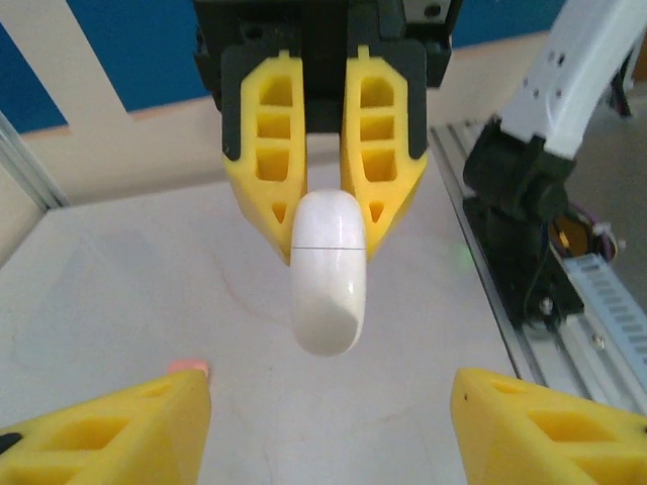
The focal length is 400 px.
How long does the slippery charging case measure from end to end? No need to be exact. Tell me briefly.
2in.
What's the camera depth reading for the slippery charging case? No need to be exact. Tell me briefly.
It's 4in away.
